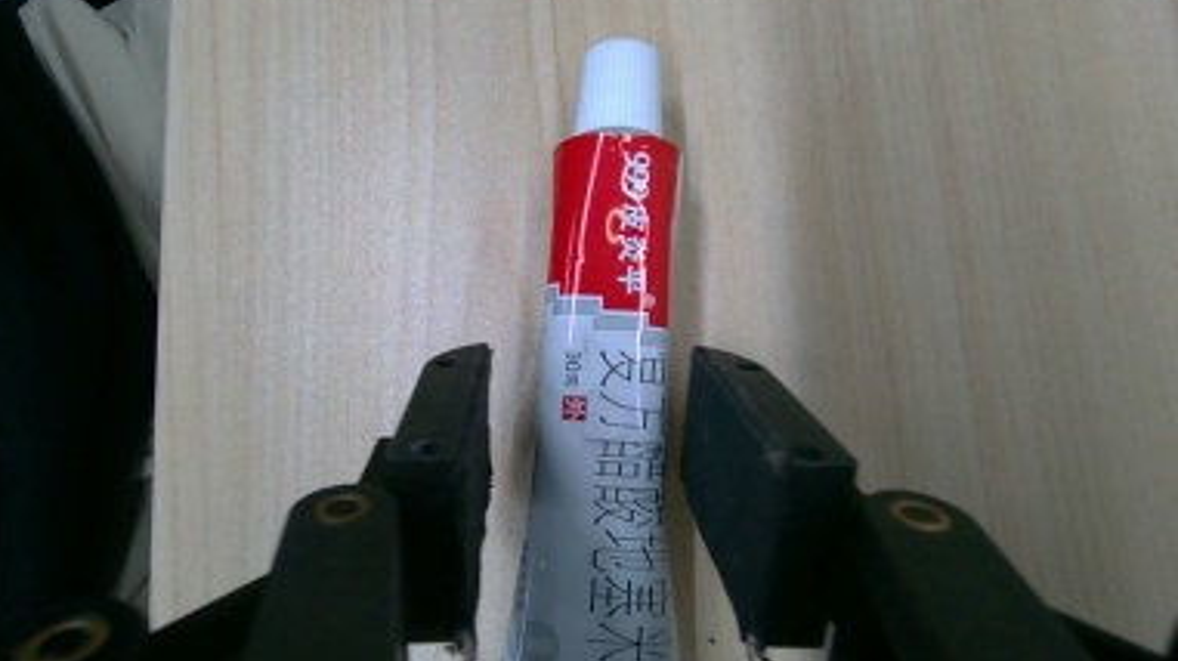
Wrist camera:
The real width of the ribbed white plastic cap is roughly 13 mm.
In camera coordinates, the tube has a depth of 101 mm.
